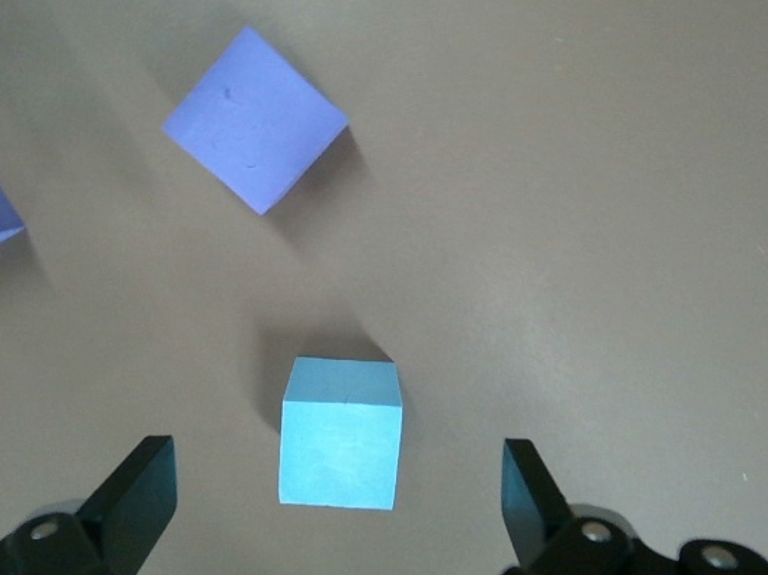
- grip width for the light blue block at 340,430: 2.4 inches
